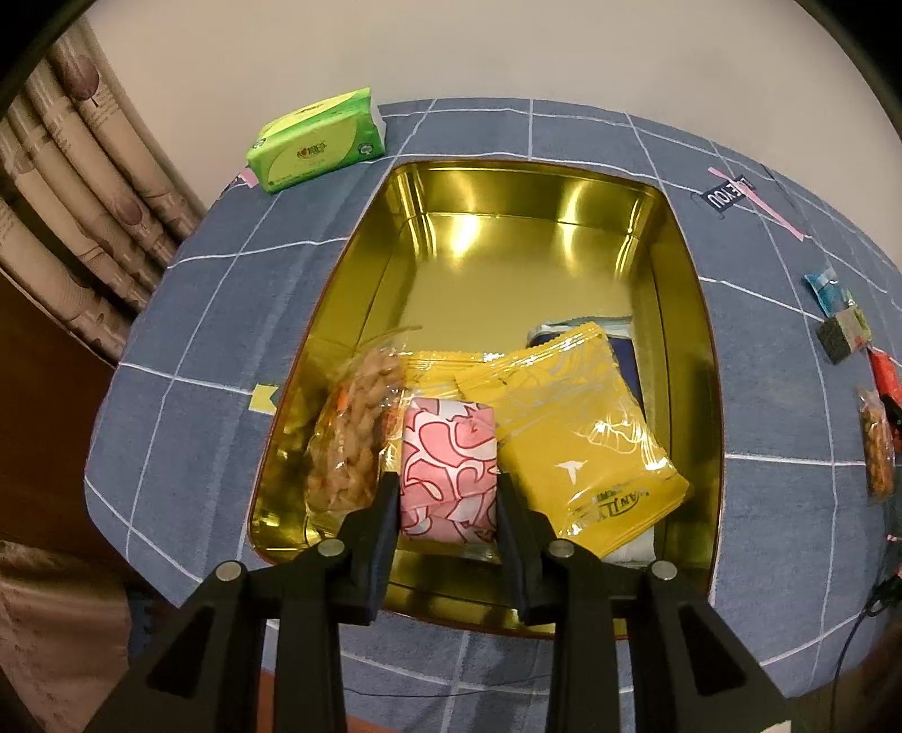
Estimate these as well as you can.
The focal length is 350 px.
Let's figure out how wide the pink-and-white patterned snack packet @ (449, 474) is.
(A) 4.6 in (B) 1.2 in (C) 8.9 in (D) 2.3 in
(B) 1.2 in
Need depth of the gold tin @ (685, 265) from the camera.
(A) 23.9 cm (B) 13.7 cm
(B) 13.7 cm
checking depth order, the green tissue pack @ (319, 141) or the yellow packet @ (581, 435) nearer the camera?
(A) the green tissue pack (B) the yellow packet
(B) the yellow packet
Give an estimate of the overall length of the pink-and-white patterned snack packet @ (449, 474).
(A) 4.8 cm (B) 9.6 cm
(A) 4.8 cm
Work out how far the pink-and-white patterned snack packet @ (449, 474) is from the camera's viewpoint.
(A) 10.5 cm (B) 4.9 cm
(A) 10.5 cm
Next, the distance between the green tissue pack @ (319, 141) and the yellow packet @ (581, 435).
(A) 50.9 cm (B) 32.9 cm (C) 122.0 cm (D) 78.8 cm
(B) 32.9 cm
